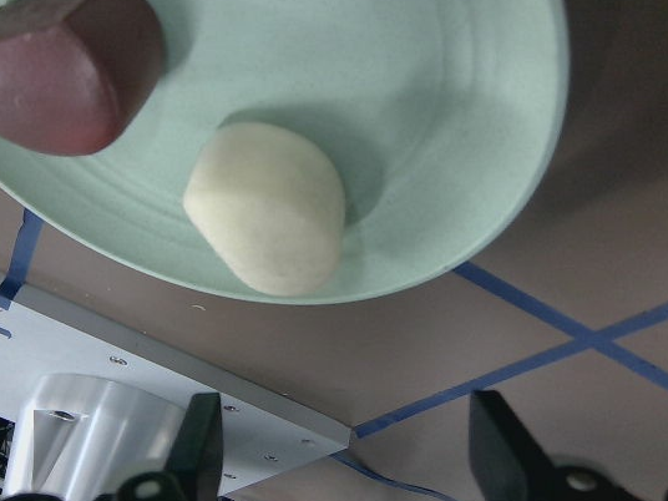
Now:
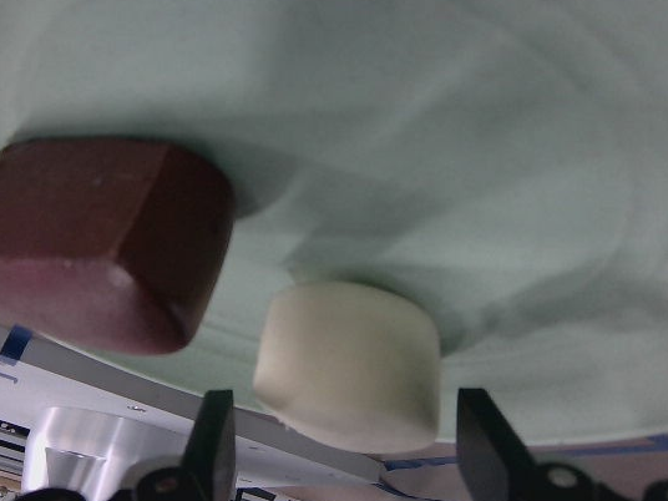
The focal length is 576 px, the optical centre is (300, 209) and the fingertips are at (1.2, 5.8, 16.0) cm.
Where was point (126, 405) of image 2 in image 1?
[108, 356]
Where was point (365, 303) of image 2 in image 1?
[272, 135]
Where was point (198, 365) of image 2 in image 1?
[158, 250]
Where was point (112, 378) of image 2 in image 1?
[95, 323]
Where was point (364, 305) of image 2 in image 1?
[271, 136]
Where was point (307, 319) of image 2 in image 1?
[226, 148]
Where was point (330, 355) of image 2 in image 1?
[246, 169]
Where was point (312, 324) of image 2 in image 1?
[230, 150]
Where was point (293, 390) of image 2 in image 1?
[220, 197]
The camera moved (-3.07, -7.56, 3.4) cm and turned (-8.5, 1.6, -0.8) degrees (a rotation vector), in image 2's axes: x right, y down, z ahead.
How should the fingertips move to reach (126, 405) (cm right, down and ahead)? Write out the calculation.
In image 1: (108, 356)
Lens distortion: small
With the camera's turn undone = (108, 356) rotated by (8.5, -1.6, 0.8) degrees = (94, 266)
Shift in y = 266 - 405 = -139 px
Pixels from centre = 266 - 209 = 57 px
Depth = (focal length × move down - pixels from centre × move ahead) / shift = (576 × (-7.56) - 57 × 3.4) / (-139) = (-4354.56 - 193.8) / (-139) = -4548.36 / (-139) = 32.7 cm
Right of the camera = (x - centre x) × depth / focal length = (126 - 300) × 32.7 / 576 = -9.9 cm
Down from the camera = (y - centre y) × depth / focal length = (405 - 209) × 32.7 / 576 = 11.1 cm
Offset = (right, down, depth) - fingertips = (-9.9, 11.1, 32.7) - (1.2, 5.8, 16.0) = (-11.1, 5.3, 16.7) cm
Between the fingers? no
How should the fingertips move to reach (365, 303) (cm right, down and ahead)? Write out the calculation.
In image 1: (272, 135)
Lens distortion: small
With the camera's turn undone = (272, 135) rotated by (8.5, -1.6, 0.8) degrees = (256, 45)
Shift in y = 45 - 303 = -258 px
Pixels from centre = 45 - 209 = -164 px
Depth = (focal length × move down - pixels from centre × move ahead) / shift = (576 × (-7.56) - (-164) × 3.4) / (-258) = (-4354.56 - (-557.6)) / (-258) = -3796.96 / (-258) = 14.7 cm
Right of the camera = (x - centre x) × depth / focal length = (365 - 300) × 14.7 / 576 = 1.7 cm
Down from the camera = (y - centre y) × depth / focal length = (303 - 209) × 14.7 / 576 = 2.4 cm
Offset = (right, down, depth) - fingertips = (1.7, 2.4, 14.7) - (1.2, 5.8, 16.0) = (0.5, -3.4, -1.3) cm
Between the fingers? no
